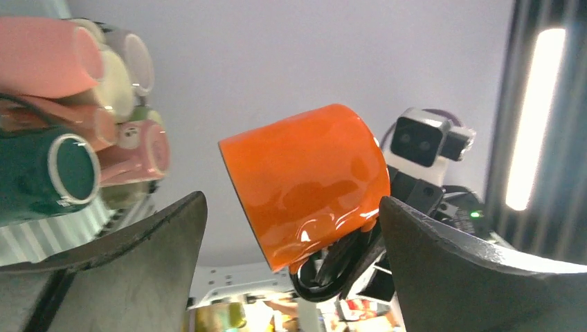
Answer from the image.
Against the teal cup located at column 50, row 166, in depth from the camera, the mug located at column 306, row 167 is closer.
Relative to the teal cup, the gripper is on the right.
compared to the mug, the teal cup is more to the left in this shot.
